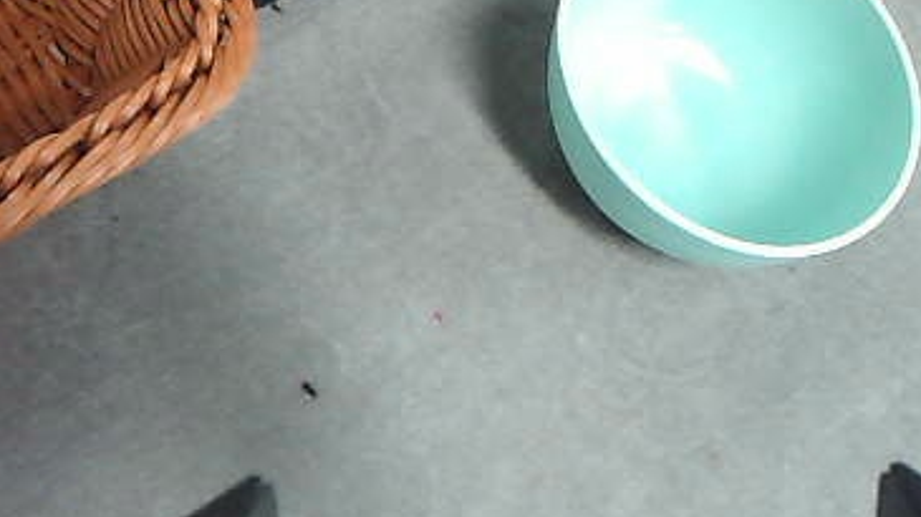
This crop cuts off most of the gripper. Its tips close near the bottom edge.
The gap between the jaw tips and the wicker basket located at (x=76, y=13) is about 24.8 centimetres.
